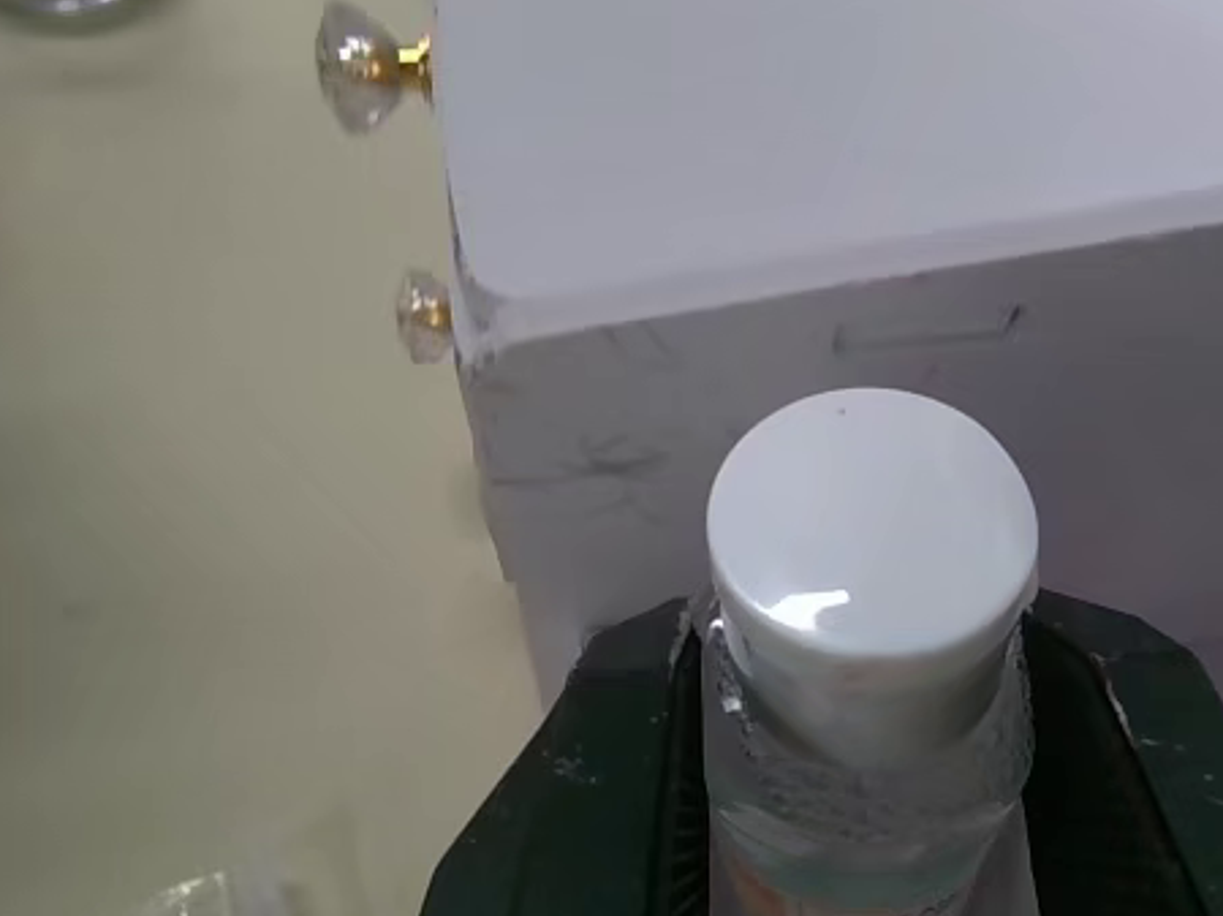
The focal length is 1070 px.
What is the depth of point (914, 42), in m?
0.118
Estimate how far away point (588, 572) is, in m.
0.132
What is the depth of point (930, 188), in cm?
10.5
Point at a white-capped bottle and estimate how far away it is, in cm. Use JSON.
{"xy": [871, 512], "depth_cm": 7.0}
